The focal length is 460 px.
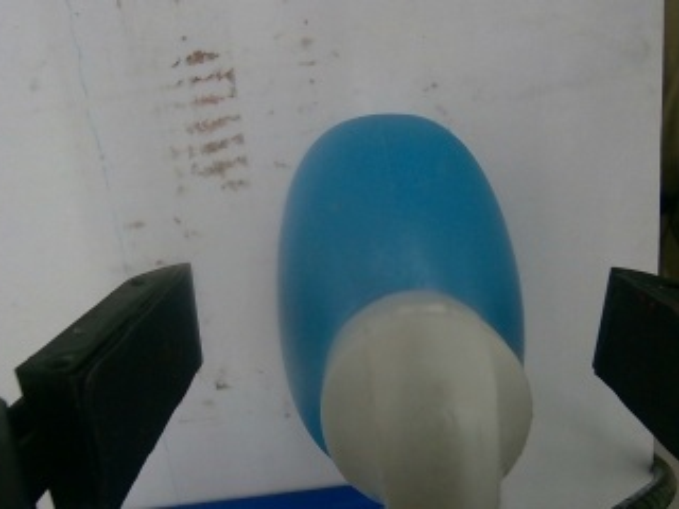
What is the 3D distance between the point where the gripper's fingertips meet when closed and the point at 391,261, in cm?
3.2

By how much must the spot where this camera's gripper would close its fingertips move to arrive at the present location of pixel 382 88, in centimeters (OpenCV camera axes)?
(1.0, -9.5, 12.6)

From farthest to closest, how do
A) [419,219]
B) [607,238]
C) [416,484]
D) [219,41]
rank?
1. [607,238]
2. [219,41]
3. [419,219]
4. [416,484]

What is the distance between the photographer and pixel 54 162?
24.4 centimetres

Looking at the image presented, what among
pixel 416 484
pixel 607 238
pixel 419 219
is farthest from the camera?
pixel 607 238

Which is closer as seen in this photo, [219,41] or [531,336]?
[219,41]

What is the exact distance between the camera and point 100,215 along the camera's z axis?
250 millimetres

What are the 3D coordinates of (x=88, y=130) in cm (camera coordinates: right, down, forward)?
(-13.1, -6.5, 24.2)

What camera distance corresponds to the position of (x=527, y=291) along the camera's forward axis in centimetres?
26.0

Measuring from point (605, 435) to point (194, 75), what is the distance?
0.32m

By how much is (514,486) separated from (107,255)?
278mm

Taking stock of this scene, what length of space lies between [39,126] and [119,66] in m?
0.05

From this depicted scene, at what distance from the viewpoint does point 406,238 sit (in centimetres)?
8.4

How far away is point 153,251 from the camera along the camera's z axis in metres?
0.25

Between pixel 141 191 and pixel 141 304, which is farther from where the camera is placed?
pixel 141 191

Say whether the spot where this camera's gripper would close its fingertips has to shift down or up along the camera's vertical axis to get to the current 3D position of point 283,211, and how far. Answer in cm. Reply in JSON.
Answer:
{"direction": "up", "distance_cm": 3.1}

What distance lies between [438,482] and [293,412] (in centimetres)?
22.4

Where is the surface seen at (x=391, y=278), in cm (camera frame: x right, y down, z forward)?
(0.9, 0.4, 8.1)

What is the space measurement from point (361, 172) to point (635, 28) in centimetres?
23.0

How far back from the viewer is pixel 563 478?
0.28 meters

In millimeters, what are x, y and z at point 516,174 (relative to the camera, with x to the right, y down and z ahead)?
(97, -43, 249)

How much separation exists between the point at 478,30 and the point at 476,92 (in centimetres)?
3.0

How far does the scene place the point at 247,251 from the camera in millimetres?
254

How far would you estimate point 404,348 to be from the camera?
0.215ft

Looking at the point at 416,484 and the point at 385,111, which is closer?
the point at 416,484

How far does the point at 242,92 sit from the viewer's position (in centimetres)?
23.9

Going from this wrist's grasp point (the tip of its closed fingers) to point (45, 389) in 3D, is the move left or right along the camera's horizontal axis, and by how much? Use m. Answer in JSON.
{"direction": "left", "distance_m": 0.050}
